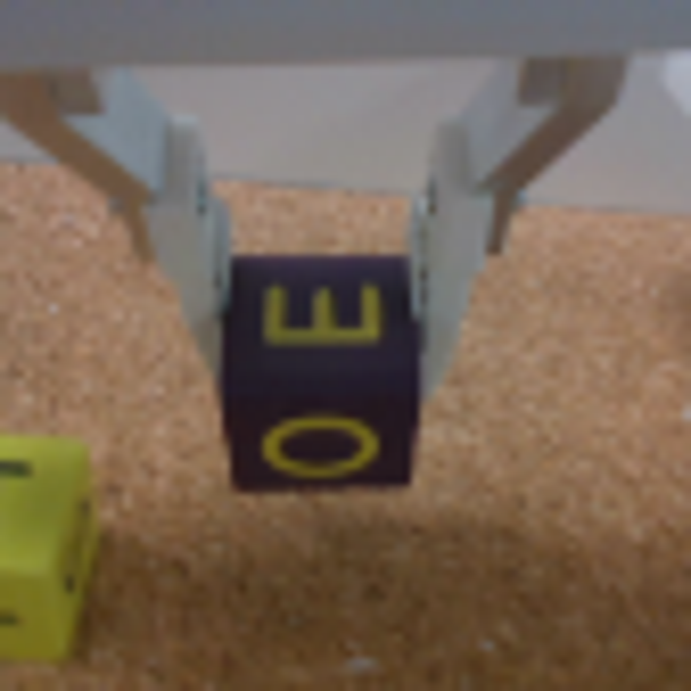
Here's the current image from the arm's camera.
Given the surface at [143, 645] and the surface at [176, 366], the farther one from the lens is the surface at [176, 366].
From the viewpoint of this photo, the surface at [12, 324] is 274 mm away.
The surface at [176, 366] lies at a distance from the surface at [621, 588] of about 144 mm.
